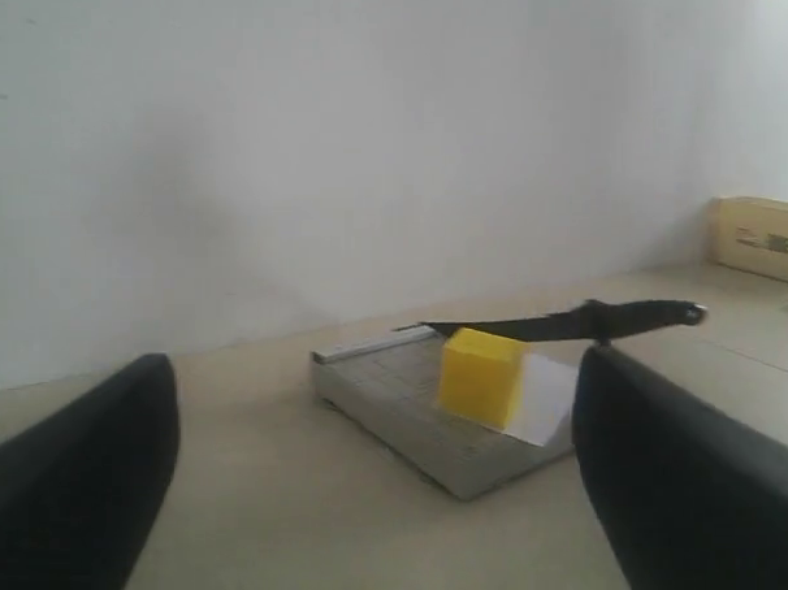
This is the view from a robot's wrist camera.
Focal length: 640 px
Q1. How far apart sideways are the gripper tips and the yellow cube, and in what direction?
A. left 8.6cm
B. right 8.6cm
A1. B.

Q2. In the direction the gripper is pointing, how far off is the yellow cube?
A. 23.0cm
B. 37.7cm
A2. B.

